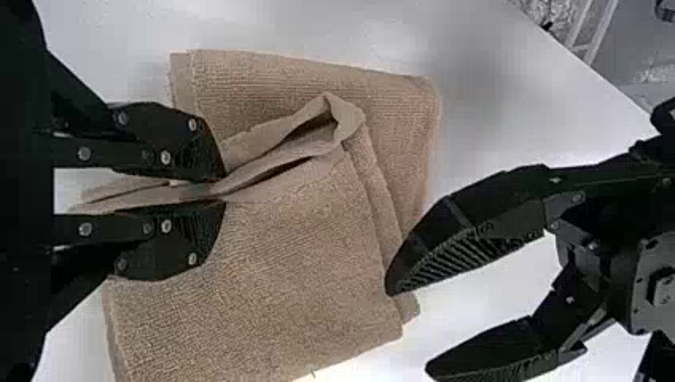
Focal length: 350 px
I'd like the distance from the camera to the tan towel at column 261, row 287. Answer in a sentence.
Seen from the camera, the tan towel at column 261, row 287 lies at a depth of 22.3cm.
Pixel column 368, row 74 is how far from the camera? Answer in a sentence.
From the lens, pixel column 368, row 74 is about 24.0cm away.
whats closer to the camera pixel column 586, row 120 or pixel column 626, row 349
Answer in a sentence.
Pixel column 586, row 120 and pixel column 626, row 349 differ in depth, and the closer of them is pixel column 586, row 120.
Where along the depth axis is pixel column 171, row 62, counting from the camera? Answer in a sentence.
Relative to the camera, pixel column 171, row 62 sits at a depth of 19.6cm.
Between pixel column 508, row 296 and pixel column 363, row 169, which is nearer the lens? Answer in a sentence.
Between pixel column 363, row 169 and pixel column 508, row 296, the one closer to the camera is pixel column 363, row 169.
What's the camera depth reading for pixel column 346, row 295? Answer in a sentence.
The camera is separated from pixel column 346, row 295 by 24.4cm.
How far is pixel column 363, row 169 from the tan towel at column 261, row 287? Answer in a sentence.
distance from pixel column 363, row 169 to the tan towel at column 261, row 287 is roughly 10.4cm
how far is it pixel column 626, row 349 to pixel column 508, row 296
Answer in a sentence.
The Euclidean distance from pixel column 626, row 349 to pixel column 508, row 296 measures 25.4cm.
